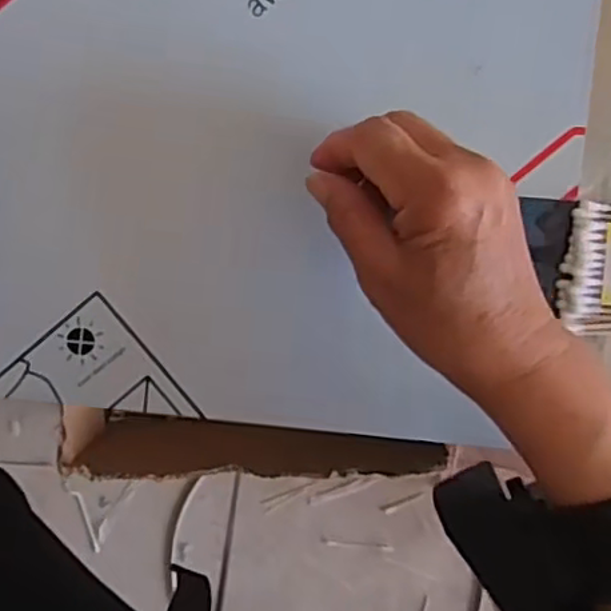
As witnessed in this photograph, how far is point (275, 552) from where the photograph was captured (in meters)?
0.897

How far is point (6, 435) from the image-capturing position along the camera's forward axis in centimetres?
85.6

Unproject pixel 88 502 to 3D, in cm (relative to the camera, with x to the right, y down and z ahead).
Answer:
(-24.8, 21.8, 87.6)

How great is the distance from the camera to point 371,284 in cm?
30.7

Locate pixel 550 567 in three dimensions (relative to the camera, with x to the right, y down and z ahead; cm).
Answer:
(9.3, 9.8, 32.0)

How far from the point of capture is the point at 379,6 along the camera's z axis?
355 millimetres

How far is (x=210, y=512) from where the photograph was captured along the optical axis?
88.7cm

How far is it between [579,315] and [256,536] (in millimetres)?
602

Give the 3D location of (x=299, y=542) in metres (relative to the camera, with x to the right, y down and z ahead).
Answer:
(-0.011, 0.259, 0.897)

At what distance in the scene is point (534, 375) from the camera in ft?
0.965

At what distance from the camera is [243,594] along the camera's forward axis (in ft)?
2.944

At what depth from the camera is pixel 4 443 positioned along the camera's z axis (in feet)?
2.811

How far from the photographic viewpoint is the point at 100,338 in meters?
0.382

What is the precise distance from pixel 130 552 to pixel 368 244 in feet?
2.250

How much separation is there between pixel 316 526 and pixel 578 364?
0.636m

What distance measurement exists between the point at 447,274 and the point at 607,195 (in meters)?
0.134
